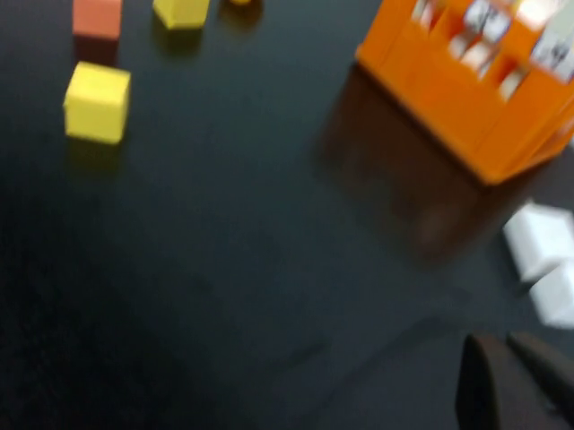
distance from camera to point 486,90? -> 484 mm
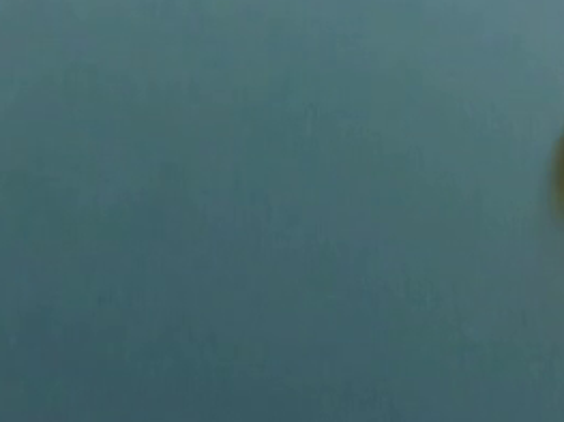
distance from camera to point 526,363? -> 328 mm
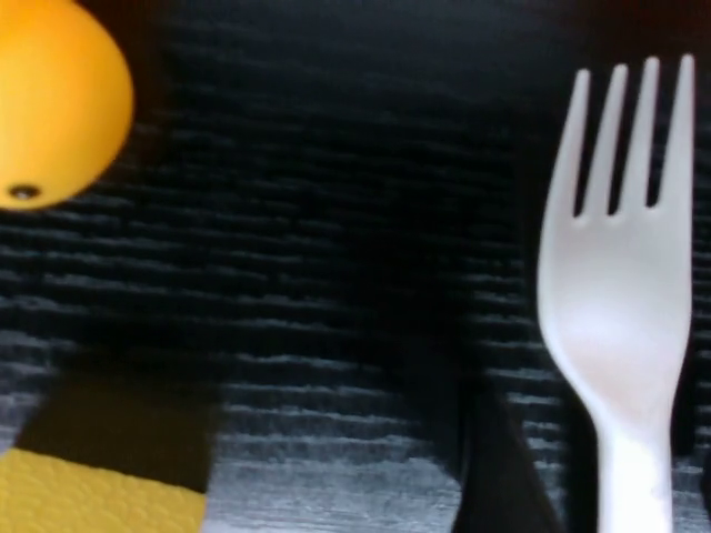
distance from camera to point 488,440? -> 93 mm
